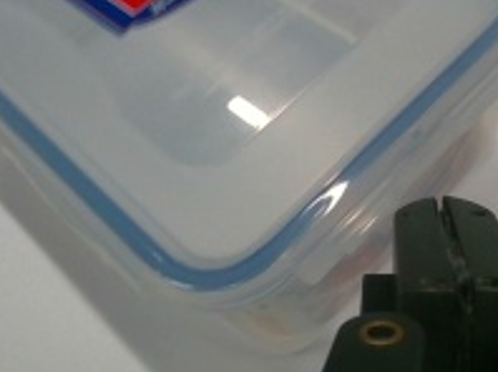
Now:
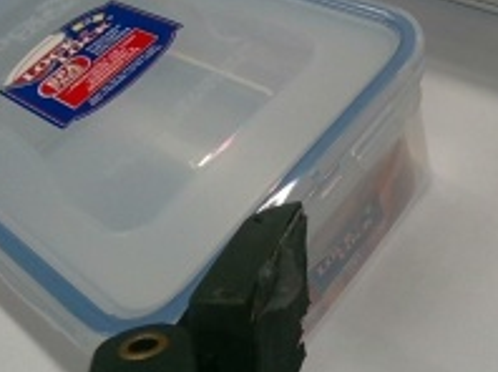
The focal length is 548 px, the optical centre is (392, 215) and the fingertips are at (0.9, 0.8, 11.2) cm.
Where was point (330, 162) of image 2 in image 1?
[427, 124]
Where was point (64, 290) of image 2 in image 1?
[124, 225]
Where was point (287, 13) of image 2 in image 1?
out of view
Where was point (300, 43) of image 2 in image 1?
out of view
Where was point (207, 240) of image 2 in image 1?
[288, 193]
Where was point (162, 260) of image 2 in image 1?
[236, 208]
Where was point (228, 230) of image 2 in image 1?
[311, 185]
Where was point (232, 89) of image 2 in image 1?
[308, 27]
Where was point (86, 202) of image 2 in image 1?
[148, 128]
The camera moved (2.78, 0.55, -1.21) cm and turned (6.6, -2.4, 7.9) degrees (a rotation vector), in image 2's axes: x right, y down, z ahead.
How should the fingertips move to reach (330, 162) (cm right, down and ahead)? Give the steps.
Same point in image 1: (427, 124)
Lens distortion: small
Corrected for the turn = (427, 124) rotated by (-6.6, 2.4, -7.9) degrees = (441, 182)
Disparity in x = 441 - 330 = 111 px
Pixels from centre = 441 - 392 = 49 px
Depth = (focal length * move right - pixels from centre * move ahead) / disparity = (548 * 2.78 - 49 * (-1.21)) / 111 = (1523.44 - (-59.29)) / 111 = 1582.73 / 111 = 14.3 cm
Right of the camera = (x - centre x) * depth / focal length = (330 - 392) * 14.3 / 548 = -1.6 cm
Down from the camera = (y - centre y) * depth / focal length = (162 - 215) * 14.3 / 548 = -1.4 cm
From the fingertips = (right, down, depth) - fingertips = (-1.6, -1.4, 14.3) - (0.9, 0.8, 11.2) = (-2.5, -2.2, 3.1) cm
Between the fingers? no
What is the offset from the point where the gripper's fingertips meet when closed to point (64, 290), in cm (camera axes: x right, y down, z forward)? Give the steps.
Same point in image 1: (124, 225)
Lens distortion: small
Corrected for the turn = (124, 225) rotated by (-6.6, 2.4, -7.9) degrees = (157, 323)
Disparity in x = 157 - 64 = 93 px
Pixels from centre = 157 - 392 = -235 px
Depth = (focal length * move right - pixels from centre * move ahead) / disparity = (548 * 2.78 - (-235) * (-1.21)) / 93 = (1523.44 - 284.35) / 93 = 1239.09 / 93 = 13.3 cm
Right of the camera = (x - centre x) * depth / focal length = (64 - 392) * 13.3 / 548 = -8.0 cm
Down from the camera = (y - centre y) * depth / focal length = (290 - 215) * 13.3 / 548 = 1.8 cm
From the fingertips = (right, down, depth) - fingertips = (-8.0, 1.8, 13.3) - (0.9, 0.8, 11.2) = (-8.9, 1.0, 2.1) cm
Between the fingers? no
